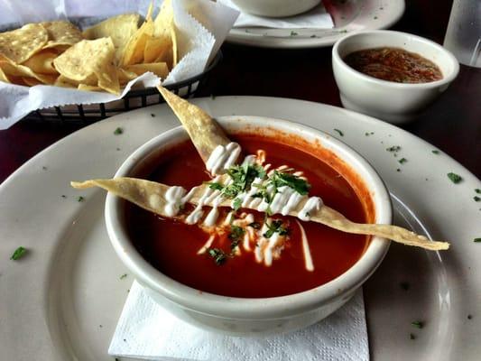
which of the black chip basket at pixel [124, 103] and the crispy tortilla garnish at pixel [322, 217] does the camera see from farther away black chip basket
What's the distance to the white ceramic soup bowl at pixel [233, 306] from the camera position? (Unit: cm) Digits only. 32.4
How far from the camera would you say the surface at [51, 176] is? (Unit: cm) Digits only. 42.5
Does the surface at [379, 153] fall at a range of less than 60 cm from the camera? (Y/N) Y
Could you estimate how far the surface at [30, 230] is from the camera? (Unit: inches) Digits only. 15.4
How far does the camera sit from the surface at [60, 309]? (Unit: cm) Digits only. 36.3
